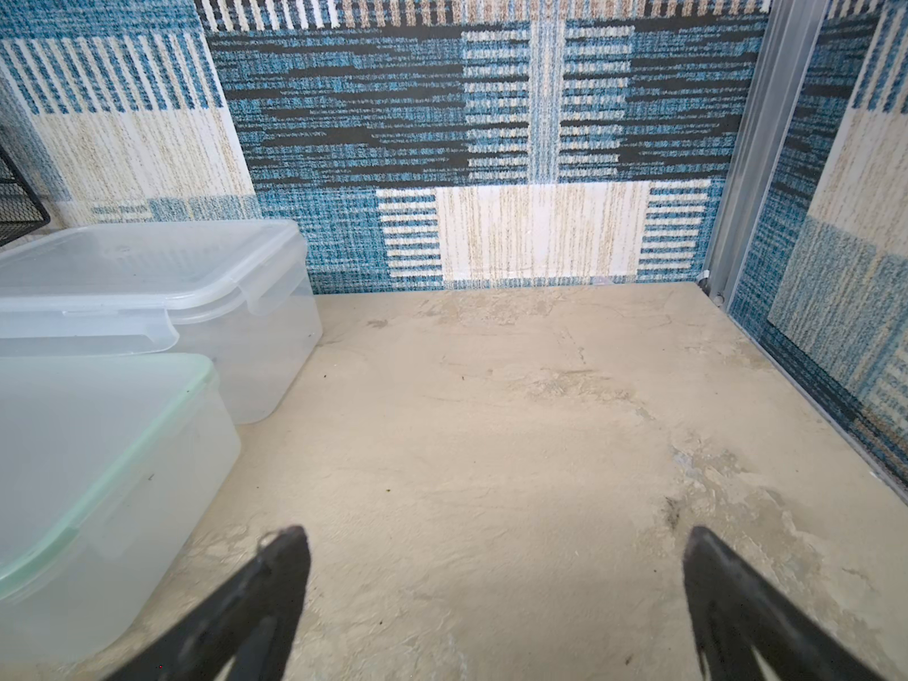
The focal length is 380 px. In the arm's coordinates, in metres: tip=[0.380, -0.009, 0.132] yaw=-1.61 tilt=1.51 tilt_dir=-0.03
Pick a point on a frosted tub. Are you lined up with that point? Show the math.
Frosted tub: pixel (136, 294)
Where the gripper would land if it went straight down: below the image
Error right in the image ≈ -0.228 m
Error up in the image ≈ 0.158 m
Image right, in the arm's axes = (cos(yaw), sin(yaw)) = (cos(-1.61), sin(-1.61)) = (-0.039, -0.999)
Image up, in the arm's axes = (-sin(yaw), cos(yaw)) = (0.999, -0.039)
Move = error right × image right + error up × image up = -0.228 × (-0.039, -0.999) + 0.158 × (0.999, -0.039) = (0.167, 0.222) m
Goal = tip + move = (0.380, -0.009) + (0.167, 0.222) = (0.547, 0.213) m
Distance to move = √(0.167² + 0.222²) = 0.278 m
Lined up (within 0.02 m)? 0.278 ≥ 0.02, so no
